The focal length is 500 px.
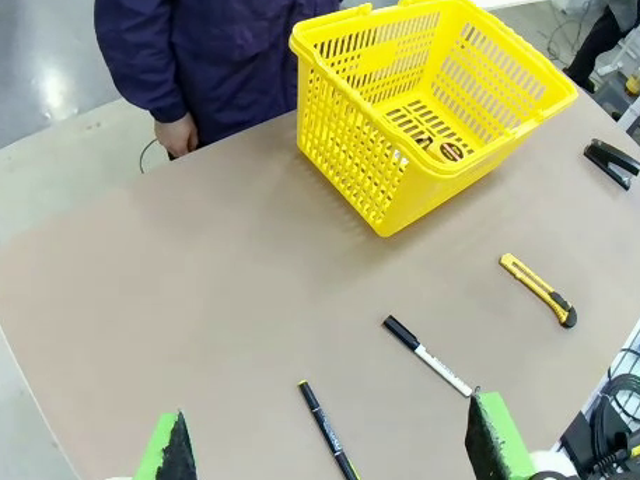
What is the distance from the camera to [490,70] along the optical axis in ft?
2.42

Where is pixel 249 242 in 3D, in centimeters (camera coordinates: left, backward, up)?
(8.5, -61.2, -0.3)

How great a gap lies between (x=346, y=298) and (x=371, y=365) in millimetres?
88

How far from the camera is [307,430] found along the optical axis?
50.7cm

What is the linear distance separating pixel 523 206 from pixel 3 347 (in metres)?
1.43

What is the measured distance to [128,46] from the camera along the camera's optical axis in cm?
68.1

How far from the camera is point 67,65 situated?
6.373ft

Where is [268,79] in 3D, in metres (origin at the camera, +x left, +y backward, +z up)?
(0.083, -0.799, 0.265)

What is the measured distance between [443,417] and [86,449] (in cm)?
39.4

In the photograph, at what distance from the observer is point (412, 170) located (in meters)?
0.51

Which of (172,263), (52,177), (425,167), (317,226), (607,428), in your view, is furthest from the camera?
(52,177)

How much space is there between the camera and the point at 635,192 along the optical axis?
87.9 cm

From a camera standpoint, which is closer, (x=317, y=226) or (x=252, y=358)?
(x=252, y=358)

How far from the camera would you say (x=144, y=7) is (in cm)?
64.7

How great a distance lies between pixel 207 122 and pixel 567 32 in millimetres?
3078

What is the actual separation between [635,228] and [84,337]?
0.91 meters

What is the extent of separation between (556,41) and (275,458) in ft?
10.53

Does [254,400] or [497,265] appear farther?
[497,265]

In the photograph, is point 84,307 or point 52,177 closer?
point 84,307

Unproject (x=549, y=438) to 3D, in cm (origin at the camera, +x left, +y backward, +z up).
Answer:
(-29.4, -56.2, -24.7)

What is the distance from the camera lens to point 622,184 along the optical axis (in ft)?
2.83

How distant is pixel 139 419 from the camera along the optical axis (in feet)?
1.54

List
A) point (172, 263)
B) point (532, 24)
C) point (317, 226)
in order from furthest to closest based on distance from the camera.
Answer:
point (532, 24) > point (317, 226) > point (172, 263)
